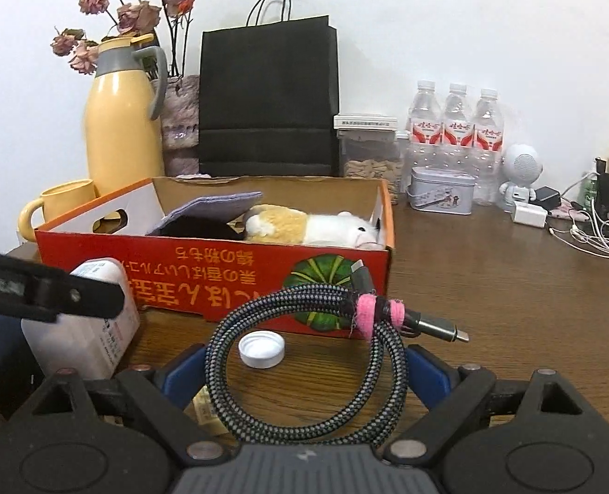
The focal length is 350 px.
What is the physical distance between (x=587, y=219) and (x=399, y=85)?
465mm

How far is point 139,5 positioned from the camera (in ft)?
1.49

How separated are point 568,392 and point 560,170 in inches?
28.30

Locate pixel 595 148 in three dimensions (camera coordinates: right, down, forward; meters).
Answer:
(0.621, -0.223, 0.527)

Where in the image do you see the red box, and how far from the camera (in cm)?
(217, 270), 23.4 cm

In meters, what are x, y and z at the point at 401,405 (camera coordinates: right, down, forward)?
(0.036, 0.058, 0.114)

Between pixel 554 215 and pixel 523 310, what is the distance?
1.368 ft

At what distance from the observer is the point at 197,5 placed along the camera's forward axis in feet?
2.01

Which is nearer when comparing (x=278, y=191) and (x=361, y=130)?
(x=278, y=191)

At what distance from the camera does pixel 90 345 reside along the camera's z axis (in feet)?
0.55

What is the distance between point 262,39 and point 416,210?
400mm

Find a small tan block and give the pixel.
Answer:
(207, 412)

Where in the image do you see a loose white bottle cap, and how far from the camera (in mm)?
[262,349], 215 mm

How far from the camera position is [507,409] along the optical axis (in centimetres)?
7.6

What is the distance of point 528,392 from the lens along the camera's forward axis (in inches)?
2.71

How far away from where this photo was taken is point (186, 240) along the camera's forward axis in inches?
8.99

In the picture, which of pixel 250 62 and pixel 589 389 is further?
pixel 250 62

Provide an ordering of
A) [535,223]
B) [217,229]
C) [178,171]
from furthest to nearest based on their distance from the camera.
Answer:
1. [178,171]
2. [535,223]
3. [217,229]

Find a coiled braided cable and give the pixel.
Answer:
(310, 363)

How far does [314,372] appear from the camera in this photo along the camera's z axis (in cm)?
20.8

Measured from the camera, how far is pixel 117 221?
0.41 metres
